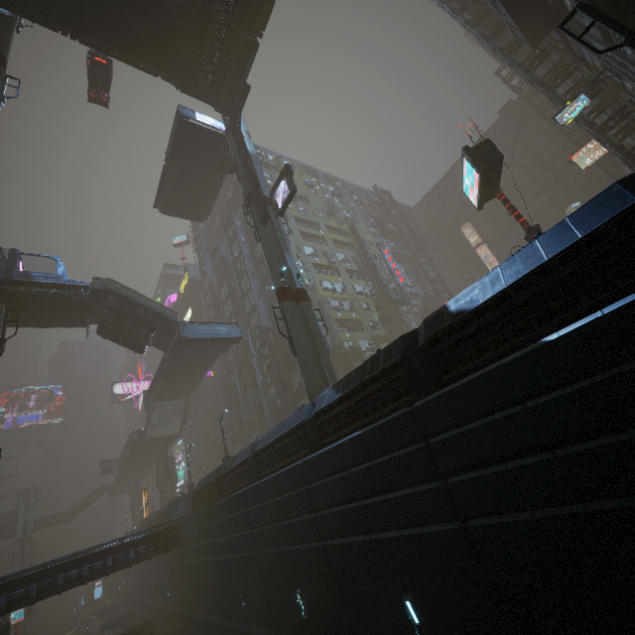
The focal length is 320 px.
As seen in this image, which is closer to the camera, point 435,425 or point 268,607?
point 435,425

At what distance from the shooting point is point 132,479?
62938 mm

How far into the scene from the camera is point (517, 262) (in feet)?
24.3

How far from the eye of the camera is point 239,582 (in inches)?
667

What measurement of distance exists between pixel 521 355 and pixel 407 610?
25.0 ft

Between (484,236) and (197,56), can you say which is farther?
(484,236)

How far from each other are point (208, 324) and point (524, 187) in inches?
2483

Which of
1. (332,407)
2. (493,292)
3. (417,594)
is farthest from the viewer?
(332,407)

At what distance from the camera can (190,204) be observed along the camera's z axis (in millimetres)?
34875

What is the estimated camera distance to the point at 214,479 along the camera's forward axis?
21281mm

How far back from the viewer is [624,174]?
127 feet

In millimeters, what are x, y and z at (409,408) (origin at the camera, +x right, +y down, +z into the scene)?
(2538, 2511, 8781)

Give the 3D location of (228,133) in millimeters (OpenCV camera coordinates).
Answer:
(-7761, -16086, 27750)

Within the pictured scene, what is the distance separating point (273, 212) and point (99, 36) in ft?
53.3

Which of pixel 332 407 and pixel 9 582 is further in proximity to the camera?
pixel 9 582

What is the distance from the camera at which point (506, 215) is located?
60.9 metres

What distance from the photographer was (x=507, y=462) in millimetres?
6734

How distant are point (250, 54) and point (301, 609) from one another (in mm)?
34397

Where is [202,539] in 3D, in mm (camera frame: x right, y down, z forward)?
(-7585, 14678, 21016)

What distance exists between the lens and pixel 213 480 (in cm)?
2098

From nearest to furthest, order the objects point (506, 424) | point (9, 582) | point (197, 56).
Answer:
point (506, 424), point (9, 582), point (197, 56)

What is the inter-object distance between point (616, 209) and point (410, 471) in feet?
24.1

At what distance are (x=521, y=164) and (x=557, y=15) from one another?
46785 mm
